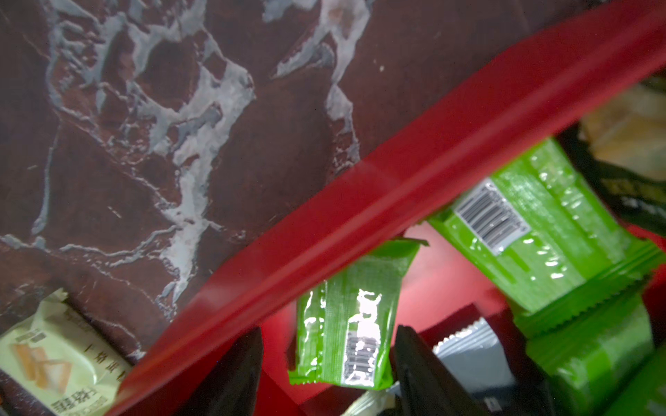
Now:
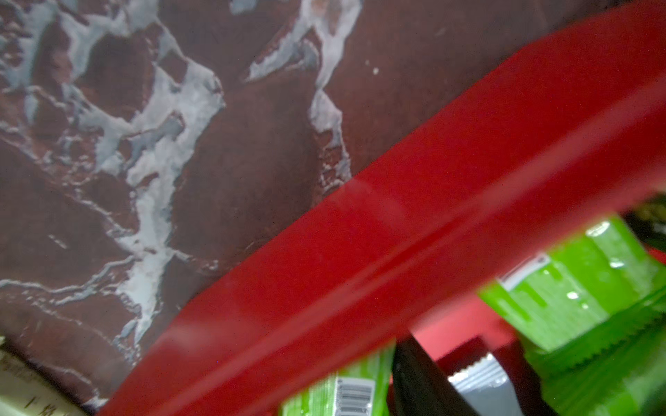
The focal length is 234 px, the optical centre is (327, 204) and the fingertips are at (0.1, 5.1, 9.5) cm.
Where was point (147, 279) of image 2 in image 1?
[186, 246]
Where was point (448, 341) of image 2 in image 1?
[444, 307]
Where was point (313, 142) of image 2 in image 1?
[328, 129]
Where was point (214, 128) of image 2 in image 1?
[246, 117]
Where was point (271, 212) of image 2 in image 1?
[291, 189]
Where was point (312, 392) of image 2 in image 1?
[325, 342]
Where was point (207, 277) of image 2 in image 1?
[236, 245]
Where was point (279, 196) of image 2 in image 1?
[298, 175]
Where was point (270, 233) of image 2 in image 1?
[289, 208]
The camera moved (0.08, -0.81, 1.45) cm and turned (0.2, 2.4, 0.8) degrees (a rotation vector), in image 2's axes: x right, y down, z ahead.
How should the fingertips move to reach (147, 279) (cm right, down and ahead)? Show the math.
Same point in image 1: (186, 246)
Lens distortion: small
Without the rotation = (186, 246) rotated by (-0.2, -2.4, -0.8) degrees = (173, 250)
Disparity in y = 250 - 279 = -29 px
Pixels from centre = 250 - 204 = 46 px
Depth = (focal length * move down - pixels from centre * move ahead) / disparity = (234 * (-0.81) - 46 * 1.45) / (-29) = (-189.54 - 66.7) / (-29) = -256.24 / (-29) = 8.8 cm
Right of the camera = (x - centre x) * depth / focal length = (147 - 327) * 8.8 / 234 = -6.8 cm
Down from the camera = (y - centre y) * depth / focal length = (279 - 204) * 8.8 / 234 = 2.8 cm
From the fingertips = (right, down, depth) - fingertips = (-6.8, 2.8, 8.8) - (0.1, 5.1, 9.5) = (-6.9, -2.3, -0.7) cm
Would closing now pinch that exact spot? no
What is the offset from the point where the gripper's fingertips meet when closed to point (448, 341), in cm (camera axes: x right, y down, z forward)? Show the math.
Same point in image 1: (444, 307)
Lens distortion: small
Without the rotation = (444, 307) rotated by (-0.2, -2.4, -0.8) degrees = (434, 304)
Disparity in y = 304 - 341 = -37 px
Pixels from centre = 304 - 204 = 100 px
Depth = (focal length * move down - pixels from centre * move ahead) / disparity = (234 * (-0.81) - 100 * 1.45) / (-37) = (-189.54 - 145) / (-37) = -334.54 / (-37) = 9.0 cm
Right of the camera ~ 4.7 cm
Down from the camera ~ 4.9 cm
From the fingertips = (right, down, depth) - fingertips = (4.7, 4.9, 9.0) - (0.1, 5.1, 9.5) = (4.6, -0.2, -0.5) cm
Would closing now pinch that exact spot? maybe
